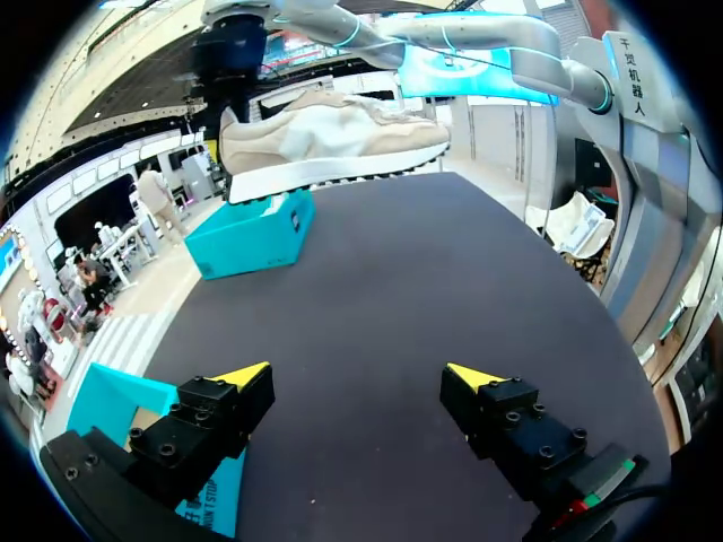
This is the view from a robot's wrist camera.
line length the point at <338, 470> to the point at <266, 107> (mm) = 8674
sensor-to-point at <221, 382> distance (mm) = 75
range to the point at <338, 470> (mm) = 205
the point at <482, 335> depth estimate (mm) = 319
